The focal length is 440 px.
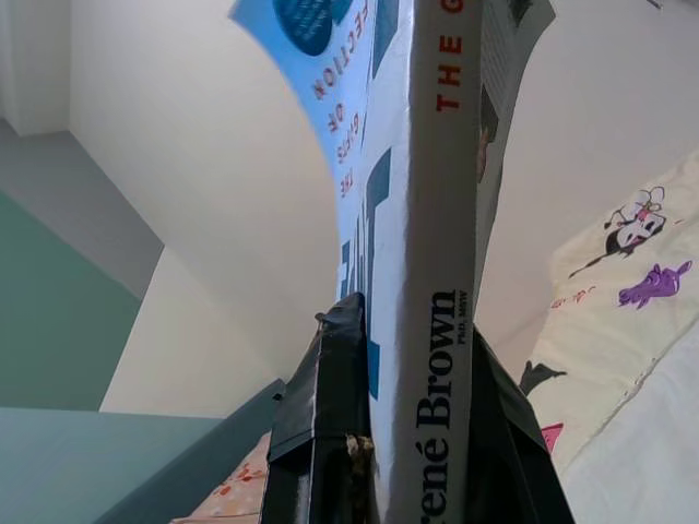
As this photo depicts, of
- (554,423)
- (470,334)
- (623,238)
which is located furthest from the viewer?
(623,238)

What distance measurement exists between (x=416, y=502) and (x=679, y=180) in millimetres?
929

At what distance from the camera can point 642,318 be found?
0.514 meters

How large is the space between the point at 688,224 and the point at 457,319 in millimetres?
736

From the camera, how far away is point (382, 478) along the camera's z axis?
6.3 cm

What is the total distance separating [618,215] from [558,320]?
27.2cm

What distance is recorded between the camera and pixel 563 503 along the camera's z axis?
0.213 ft

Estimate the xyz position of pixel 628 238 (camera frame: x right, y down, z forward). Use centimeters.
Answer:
(50.1, -3.1, 79.1)

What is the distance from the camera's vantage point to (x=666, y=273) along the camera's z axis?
55.5 centimetres

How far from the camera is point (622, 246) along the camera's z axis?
0.794 meters

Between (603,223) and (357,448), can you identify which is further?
(603,223)

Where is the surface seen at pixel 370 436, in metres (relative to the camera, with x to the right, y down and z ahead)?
(0.003, 0.027, 0.066)

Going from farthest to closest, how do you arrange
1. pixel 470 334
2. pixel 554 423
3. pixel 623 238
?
pixel 623 238 → pixel 554 423 → pixel 470 334

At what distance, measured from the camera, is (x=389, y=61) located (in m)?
0.071

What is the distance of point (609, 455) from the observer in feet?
1.227

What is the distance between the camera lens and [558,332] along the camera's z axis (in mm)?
713

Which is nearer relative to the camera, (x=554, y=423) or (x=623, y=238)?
(x=554, y=423)

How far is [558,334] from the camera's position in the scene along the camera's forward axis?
703 mm

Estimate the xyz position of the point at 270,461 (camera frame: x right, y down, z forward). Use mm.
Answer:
(-12, 31, 66)

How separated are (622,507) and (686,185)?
0.650 metres

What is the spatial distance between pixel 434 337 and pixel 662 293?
587 mm

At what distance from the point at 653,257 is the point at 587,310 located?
119mm
